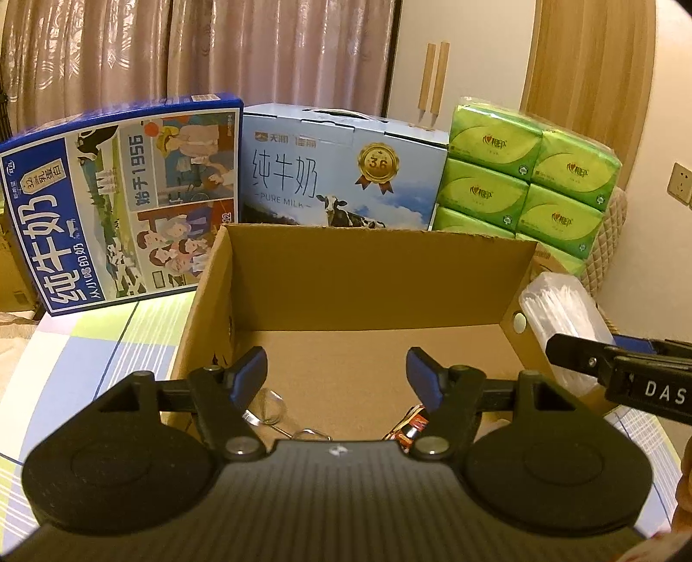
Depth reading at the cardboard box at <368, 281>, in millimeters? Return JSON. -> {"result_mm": 311}
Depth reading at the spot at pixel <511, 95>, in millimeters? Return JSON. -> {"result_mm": 500}
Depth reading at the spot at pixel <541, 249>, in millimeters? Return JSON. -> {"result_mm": 309}
